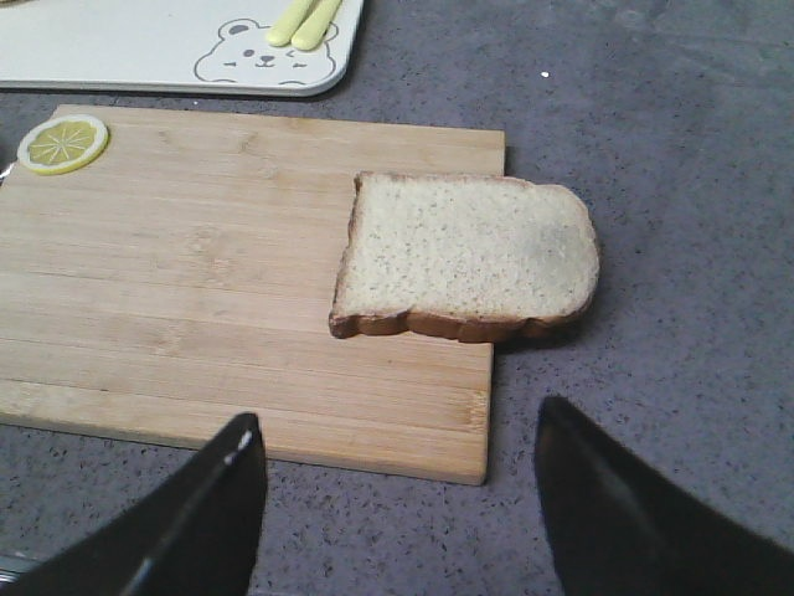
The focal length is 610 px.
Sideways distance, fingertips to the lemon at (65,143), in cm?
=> left: 22.8cm
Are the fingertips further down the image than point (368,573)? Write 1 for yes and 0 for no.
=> 0
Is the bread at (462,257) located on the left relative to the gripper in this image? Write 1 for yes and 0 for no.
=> 0
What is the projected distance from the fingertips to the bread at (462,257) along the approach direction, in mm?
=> approx. 217mm
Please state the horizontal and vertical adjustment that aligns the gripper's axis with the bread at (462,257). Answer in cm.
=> right: 3.3cm, down: 3.2cm
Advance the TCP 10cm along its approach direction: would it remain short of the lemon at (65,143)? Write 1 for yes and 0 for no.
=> 1
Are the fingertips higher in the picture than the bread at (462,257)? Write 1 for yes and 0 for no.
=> 0
